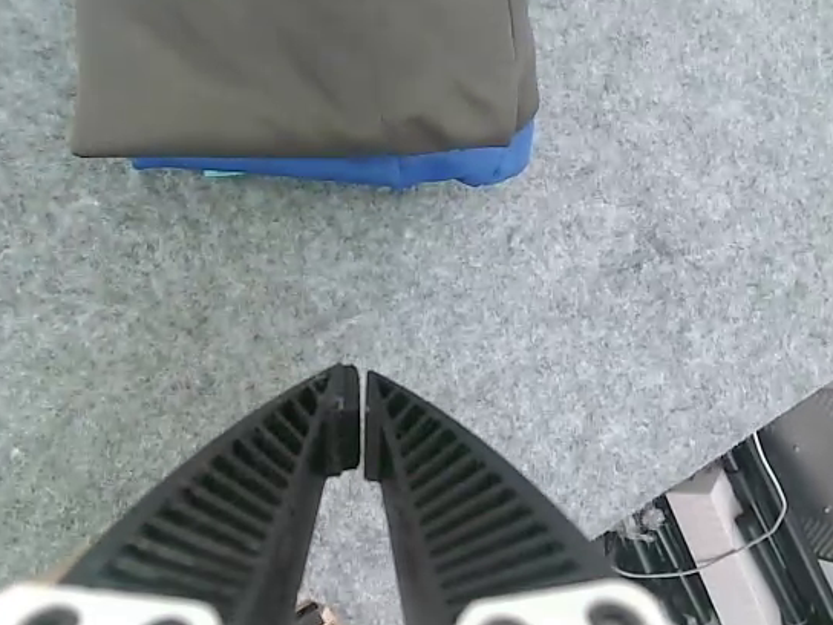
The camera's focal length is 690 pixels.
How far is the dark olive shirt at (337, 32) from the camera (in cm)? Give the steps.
Physical span: about 14.5 cm
Edge pixels: (78, 32), (530, 32)
Span in the image = 530 - 78 = 452 px
Distance from the camera = focal length * physical span / span in the image = 690 * 14.5 / 452 = 22.1 cm
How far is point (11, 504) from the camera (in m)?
0.233
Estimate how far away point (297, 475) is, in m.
0.103
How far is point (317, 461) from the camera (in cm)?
11.6
